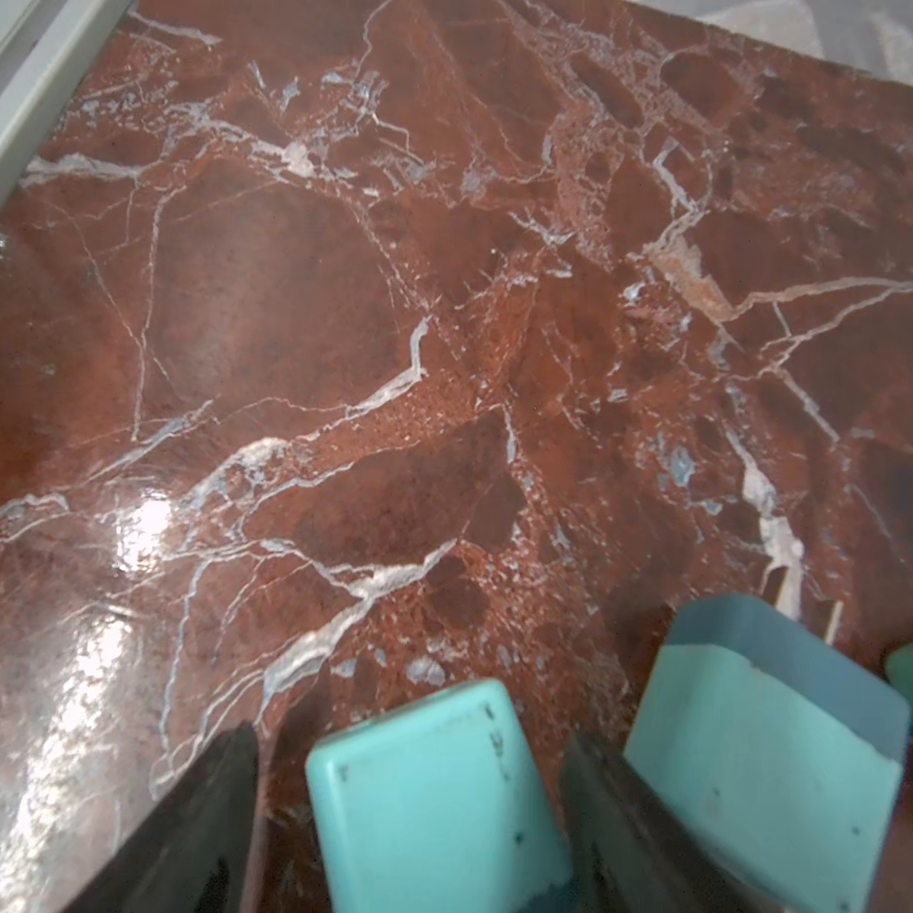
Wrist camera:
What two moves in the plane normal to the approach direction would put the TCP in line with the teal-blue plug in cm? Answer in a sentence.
Shift 0.5 cm right and 0.2 cm down.
